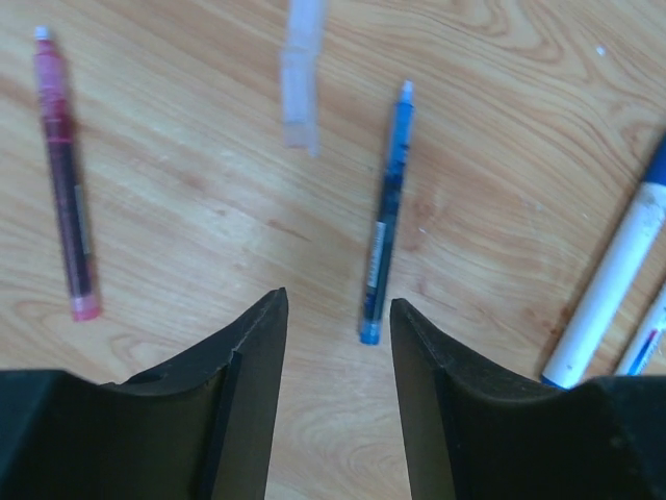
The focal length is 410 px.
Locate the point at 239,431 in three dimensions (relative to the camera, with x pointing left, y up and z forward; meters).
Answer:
(0.021, -0.038, 0.087)

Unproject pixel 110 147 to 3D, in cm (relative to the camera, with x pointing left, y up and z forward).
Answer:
(9.9, 4.6, 17.4)

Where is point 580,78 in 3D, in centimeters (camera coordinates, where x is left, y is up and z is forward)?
(-11.5, 8.3, 19.1)

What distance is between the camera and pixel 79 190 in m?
0.173

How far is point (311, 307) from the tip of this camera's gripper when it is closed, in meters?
0.046

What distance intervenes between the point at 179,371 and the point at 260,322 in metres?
0.035

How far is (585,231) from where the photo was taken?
202 millimetres

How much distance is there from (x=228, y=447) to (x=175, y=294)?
122 mm

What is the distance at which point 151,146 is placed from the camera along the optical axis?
176 mm

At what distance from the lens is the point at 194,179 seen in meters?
0.180

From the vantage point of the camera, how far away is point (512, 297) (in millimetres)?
203

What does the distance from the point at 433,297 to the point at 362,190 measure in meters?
0.063

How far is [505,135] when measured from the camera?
0.191 m

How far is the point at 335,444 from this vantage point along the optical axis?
204 mm

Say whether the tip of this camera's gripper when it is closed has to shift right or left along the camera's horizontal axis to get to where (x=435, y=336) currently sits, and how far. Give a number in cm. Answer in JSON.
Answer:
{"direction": "right", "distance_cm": 2.5}

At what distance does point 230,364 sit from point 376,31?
158mm

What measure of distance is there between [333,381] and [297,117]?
0.410 ft

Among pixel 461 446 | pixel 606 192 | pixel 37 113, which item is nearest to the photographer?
pixel 461 446

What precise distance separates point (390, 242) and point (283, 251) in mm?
49

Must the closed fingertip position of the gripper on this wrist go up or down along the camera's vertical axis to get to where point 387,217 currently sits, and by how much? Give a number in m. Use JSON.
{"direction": "up", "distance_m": 0.035}

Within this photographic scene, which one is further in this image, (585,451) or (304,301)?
(304,301)

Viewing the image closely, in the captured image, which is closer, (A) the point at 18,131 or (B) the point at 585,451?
(B) the point at 585,451

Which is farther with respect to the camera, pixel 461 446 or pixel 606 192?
pixel 606 192

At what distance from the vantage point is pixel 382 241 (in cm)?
18.4

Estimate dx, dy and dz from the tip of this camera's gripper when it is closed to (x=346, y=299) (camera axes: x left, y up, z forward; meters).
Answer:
(-0.004, -0.003, 0.045)

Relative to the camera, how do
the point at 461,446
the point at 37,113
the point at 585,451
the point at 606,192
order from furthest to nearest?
the point at 606,192 → the point at 37,113 → the point at 461,446 → the point at 585,451

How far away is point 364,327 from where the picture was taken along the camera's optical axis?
0.628 ft
